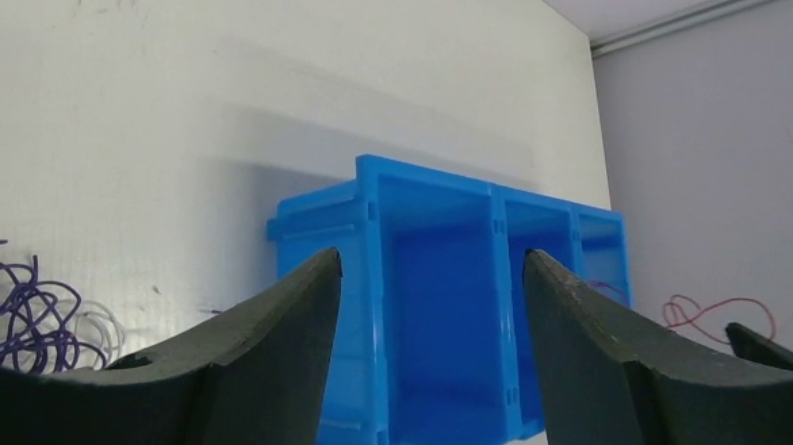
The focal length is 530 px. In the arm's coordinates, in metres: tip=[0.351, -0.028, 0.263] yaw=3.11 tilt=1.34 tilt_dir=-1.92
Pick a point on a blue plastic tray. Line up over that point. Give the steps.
Blue plastic tray: pixel (431, 387)
Going straight down, the gripper lands at: (80, 310)
Gap right in the picture: about 0.266 m
Gap up in the picture: about -0.049 m
Picture right, in the arm's axes = (cos(yaw), sin(yaw)) = (cos(3.11), sin(3.11)) = (-1.000, 0.032)
Picture up, in the arm's axes = (-sin(yaw), cos(yaw)) = (-0.032, -1.000)
Move = gap right * picture right + gap up * picture up = 0.266 * (-1.000, 0.032) + (-0.049) * (-0.032, -1.000) = (-0.264, 0.058) m
New position = tip + move = (0.351, -0.028) + (-0.264, 0.058) = (0.087, 0.030) m
Distance to move = sqrt((-0.264)^2 + 0.058^2) = 0.270 m
Lined up before moving (within 0.02 m)? 0.270 >= 0.02, so no
